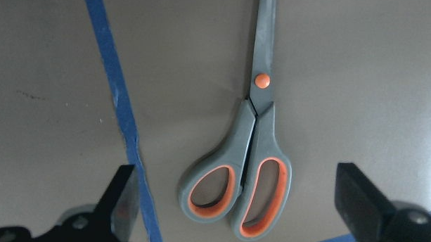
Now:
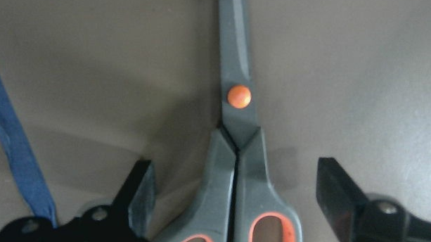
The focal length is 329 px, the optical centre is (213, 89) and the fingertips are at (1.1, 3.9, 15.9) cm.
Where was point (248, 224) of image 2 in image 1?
[258, 163]
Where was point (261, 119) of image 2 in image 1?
[275, 97]
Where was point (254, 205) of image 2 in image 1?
[263, 151]
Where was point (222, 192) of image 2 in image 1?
[243, 140]
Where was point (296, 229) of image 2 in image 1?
[288, 171]
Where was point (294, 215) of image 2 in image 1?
[288, 162]
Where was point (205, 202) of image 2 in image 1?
[232, 145]
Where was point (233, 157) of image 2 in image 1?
[254, 119]
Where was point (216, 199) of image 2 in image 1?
[239, 144]
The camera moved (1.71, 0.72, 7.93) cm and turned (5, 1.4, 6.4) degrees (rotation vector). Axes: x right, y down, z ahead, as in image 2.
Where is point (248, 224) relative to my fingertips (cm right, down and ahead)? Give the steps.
In image 1: (258, 163)
Lens distortion: small
Corrected for the turn = (258, 163) rotated by (-5, -1.4, -6.4) degrees = (261, 188)
Parallax in y = 188 - 224 = -36 px
Pixels from centre = 188 - 89 = 99 px
Depth = (focal length * move down - pixels from centre * move ahead) / parallax = (329 * 0.72 - 99 * 7.93) / (-36) = (236.88 - 785.07) / (-36) = -548.19 / (-36) = 15.2 cm
Right of the camera = (x - centre x) * depth / focal length = (248 - 213) * 15.2 / 329 = 1.6 cm
Down from the camera = (y - centre y) * depth / focal length = (224 - 89) * 15.2 / 329 = 6.2 cm
Offset = (right, down, depth) - fingertips = (1.6, 6.2, 15.2) - (1.1, 3.9, 15.9) = (0.5, 2.3, -0.7) cm
Between the fingers? no
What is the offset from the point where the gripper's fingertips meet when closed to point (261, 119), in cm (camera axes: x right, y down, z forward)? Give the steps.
In image 1: (275, 97)
Lens distortion: small
Corrected for the turn = (275, 97) rotated by (-5, -1.4, -6.4) degrees = (269, 119)
Parallax in x = 269 - 261 = 8 px, too small to triangulate
Depth by eye: about 15.5 cm
Right of the camera = (x - centre x) * depth / focal length = (261 - 213) * 15.5 / 329 = 2.3 cm
Down from the camera = (y - centre y) * depth / focal length = (119 - 89) * 15.5 / 329 = 1.4 cm
Offset = (right, down, depth) - fingertips = (2.3, 1.4, 15.5) - (1.1, 3.9, 15.9) = (1.2, -2.5, -0.4) cm
Between the fingers? no
